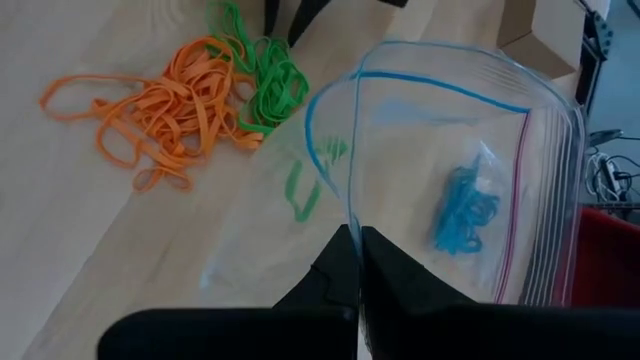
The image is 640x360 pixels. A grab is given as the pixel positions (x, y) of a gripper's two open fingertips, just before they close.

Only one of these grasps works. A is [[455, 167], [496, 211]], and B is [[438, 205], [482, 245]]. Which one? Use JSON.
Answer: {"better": "B", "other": "slips"}

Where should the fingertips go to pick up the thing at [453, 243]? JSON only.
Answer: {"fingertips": [[440, 198], [484, 240]]}

